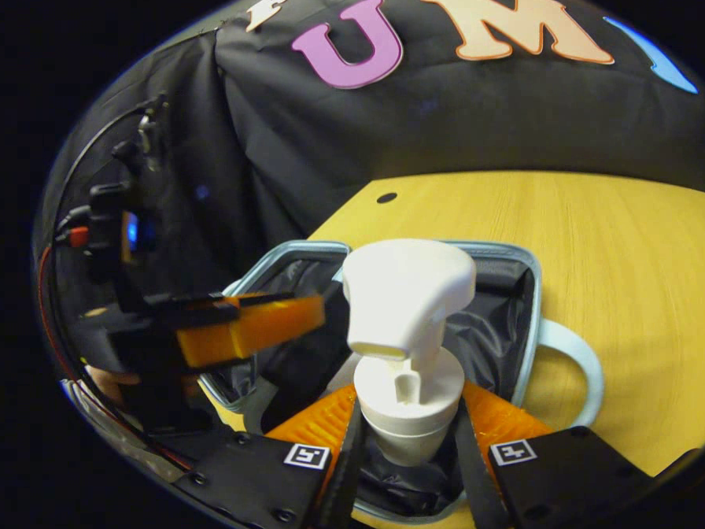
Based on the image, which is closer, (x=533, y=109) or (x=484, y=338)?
(x=484, y=338)

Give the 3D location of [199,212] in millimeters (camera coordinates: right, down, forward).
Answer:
(-521, -192, 709)

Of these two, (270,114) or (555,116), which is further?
(270,114)

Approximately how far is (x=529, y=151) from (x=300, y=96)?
0.633 meters

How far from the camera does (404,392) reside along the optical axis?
3.08 inches

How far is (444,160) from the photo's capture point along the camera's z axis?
55.9 centimetres

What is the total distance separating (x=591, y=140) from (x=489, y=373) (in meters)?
0.579

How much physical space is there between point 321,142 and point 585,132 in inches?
28.05

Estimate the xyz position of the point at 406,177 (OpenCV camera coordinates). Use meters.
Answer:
(0.145, -0.285, 0.672)

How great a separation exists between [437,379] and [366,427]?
0.161ft

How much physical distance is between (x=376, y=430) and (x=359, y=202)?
0.639m

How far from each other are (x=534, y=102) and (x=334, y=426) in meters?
0.636

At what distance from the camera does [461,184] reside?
1.731 feet

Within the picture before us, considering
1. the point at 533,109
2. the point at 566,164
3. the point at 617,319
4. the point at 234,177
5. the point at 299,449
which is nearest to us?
the point at 299,449

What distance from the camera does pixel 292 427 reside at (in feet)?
0.285

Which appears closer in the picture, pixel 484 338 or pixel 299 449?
pixel 299 449

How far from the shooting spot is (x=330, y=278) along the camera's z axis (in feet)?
1.251

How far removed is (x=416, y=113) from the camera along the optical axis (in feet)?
1.572

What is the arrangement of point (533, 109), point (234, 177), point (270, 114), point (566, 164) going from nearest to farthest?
point (533, 109) < point (566, 164) < point (270, 114) < point (234, 177)

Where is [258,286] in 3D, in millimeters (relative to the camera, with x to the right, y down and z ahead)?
(-181, 46, 454)

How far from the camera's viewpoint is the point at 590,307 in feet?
0.636

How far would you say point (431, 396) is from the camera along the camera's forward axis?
0.081 metres

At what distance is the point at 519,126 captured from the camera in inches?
14.88
